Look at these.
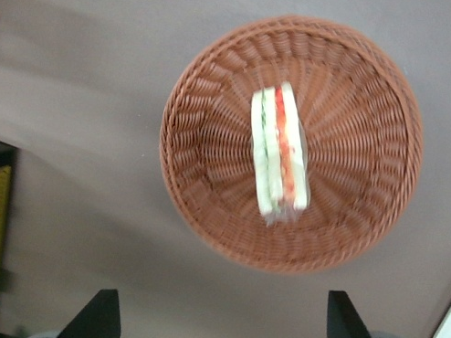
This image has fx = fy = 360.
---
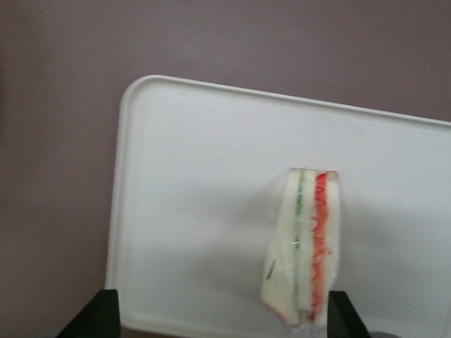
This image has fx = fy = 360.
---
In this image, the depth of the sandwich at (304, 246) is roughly 28.9 centimeters.
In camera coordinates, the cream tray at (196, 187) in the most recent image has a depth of 36.4 centimeters.
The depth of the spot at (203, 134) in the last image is 35.5 centimeters.
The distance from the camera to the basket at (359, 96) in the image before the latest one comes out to 40.4 centimeters.
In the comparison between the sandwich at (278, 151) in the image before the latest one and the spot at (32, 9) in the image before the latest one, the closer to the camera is the sandwich at (278, 151) in the image before the latest one.
